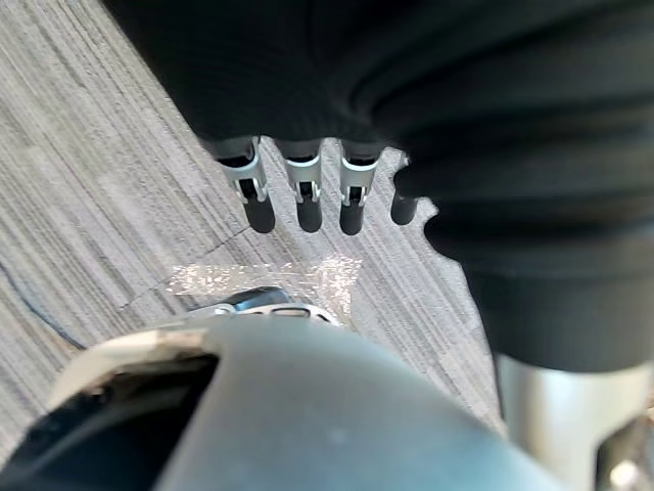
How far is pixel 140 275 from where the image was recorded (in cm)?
60.9

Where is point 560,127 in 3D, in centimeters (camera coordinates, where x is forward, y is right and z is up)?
(5.0, 3.6, 2.0)

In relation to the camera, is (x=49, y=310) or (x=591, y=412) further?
(x=49, y=310)

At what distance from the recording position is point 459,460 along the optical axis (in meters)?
0.07

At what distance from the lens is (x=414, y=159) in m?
0.07

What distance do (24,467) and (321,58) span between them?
0.12 metres

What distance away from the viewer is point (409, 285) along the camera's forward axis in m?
0.67

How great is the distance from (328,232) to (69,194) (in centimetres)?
50.2

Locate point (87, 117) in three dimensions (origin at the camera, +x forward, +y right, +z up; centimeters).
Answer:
(59.1, -47.5, 26.4)

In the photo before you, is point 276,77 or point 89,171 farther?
point 89,171

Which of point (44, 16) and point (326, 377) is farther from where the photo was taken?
point (44, 16)

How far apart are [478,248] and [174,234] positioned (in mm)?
651

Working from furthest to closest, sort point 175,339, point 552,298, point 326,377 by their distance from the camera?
point 175,339 > point 326,377 > point 552,298

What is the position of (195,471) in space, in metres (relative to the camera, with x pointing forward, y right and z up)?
(0.064, -0.029, -0.045)

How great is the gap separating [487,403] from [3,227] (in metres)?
1.06

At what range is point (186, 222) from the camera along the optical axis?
61.4 cm

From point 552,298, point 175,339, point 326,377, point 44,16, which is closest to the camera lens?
point 552,298

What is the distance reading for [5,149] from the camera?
0.58 m

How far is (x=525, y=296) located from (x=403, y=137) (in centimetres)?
4.1

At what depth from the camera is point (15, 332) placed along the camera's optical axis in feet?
1.96

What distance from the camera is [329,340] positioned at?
10.3 centimetres

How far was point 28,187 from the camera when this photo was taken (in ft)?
1.92

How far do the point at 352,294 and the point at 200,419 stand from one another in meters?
0.58
